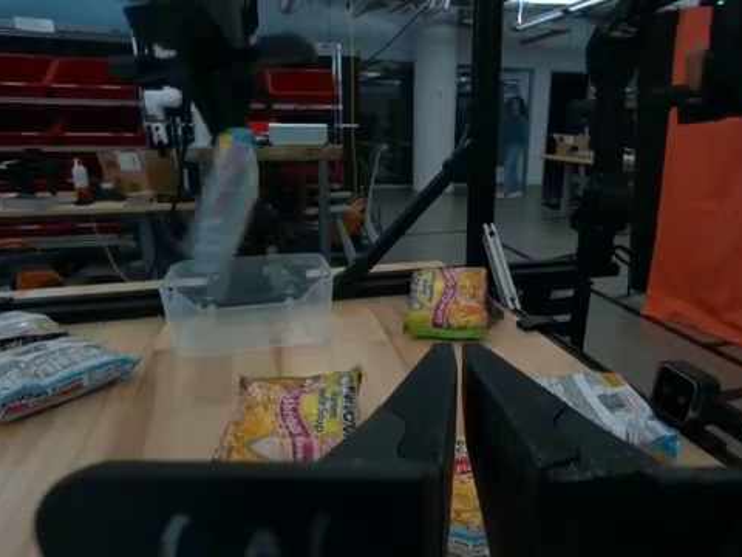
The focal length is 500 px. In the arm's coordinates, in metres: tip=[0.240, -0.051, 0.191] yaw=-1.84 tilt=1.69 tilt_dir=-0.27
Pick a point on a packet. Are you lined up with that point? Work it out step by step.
Packet: pixel (291, 423)
Where the gripper would land if it went straight down: below the picture
Error right in the picture ≈ -0.110 m
Error up in the picture ≈ 0.253 m
Picture right, in the arm's axes = (cos(yaw), sin(yaw)) = (cos(-1.84), sin(-1.84)) = (-0.266, -0.964)
Picture up, in the arm's axes = (-sin(yaw), cos(yaw)) = (0.964, -0.266)
Move = error right · picture right + error up · picture up = -0.110 · (-0.266, -0.964) + 0.253 · (0.964, -0.266) = (0.273, 0.039) m
Goal = tip + move = (0.240, -0.051) + (0.273, 0.039) = (0.513, -0.012) m
Length of the move = √(0.273² + 0.039²) = 0.276 m
Lined up (within 0.02 m)? 0.276 ≥ 0.02, so no
